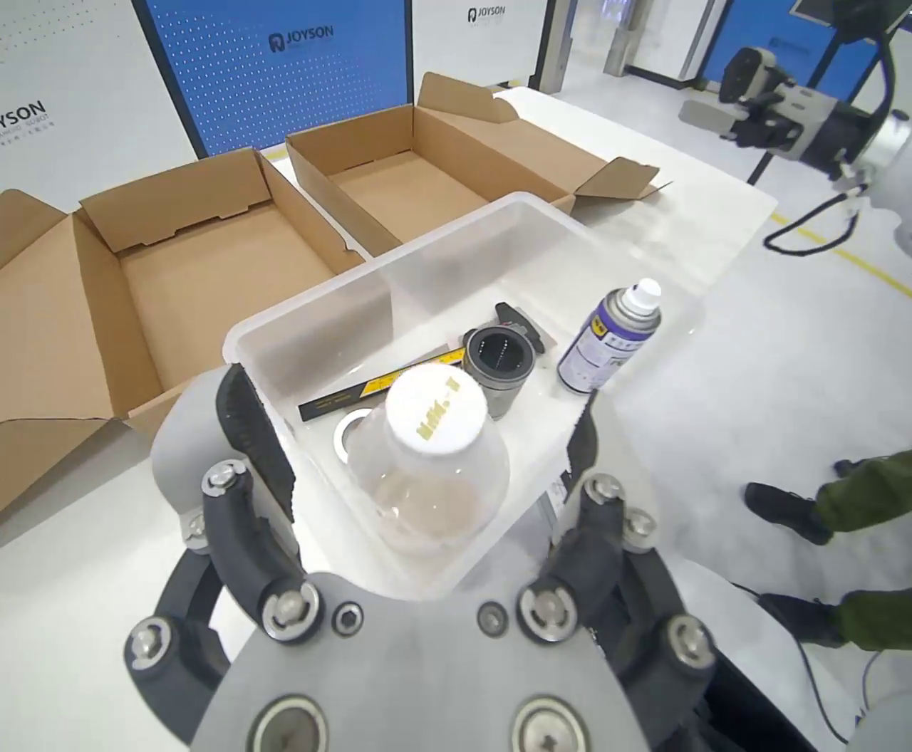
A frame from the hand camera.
Set the gripper width for the spray can: how wide is it?
A) 2 cm
B) 8 cm
C) 16 cm
D) 4 cm
D

In terms of distance to the camera, which is greater: the spray can or the white-capped bottle?
A) the white-capped bottle
B) the spray can
B

What length does the spray can have?
A) 11 cm
B) 3 cm
C) 5 cm
D) 1 cm
A

